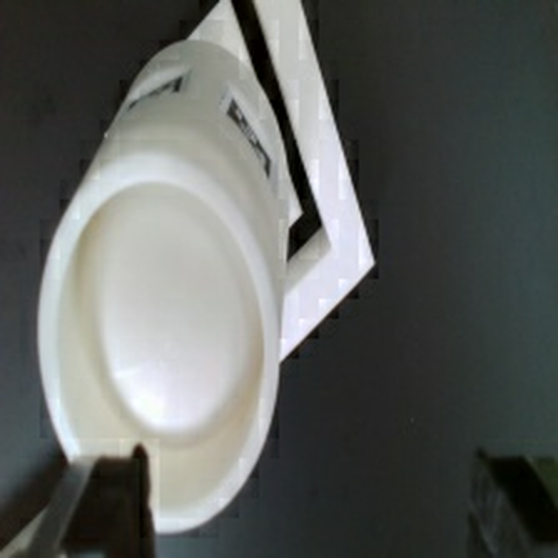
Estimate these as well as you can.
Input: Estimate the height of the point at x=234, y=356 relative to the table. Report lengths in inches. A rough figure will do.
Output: 6
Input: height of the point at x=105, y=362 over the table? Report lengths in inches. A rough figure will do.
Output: 6
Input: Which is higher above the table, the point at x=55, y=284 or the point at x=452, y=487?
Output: point at x=55, y=284
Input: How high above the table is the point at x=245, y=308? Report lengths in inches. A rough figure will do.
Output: 6
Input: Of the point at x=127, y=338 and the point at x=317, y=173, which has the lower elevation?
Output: point at x=317, y=173
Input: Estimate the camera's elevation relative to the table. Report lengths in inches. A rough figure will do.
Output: 10
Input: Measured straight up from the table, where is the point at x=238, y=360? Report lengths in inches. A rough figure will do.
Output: 6
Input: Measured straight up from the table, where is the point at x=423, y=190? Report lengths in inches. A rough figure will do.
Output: 0
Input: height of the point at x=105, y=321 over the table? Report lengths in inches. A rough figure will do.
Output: 6
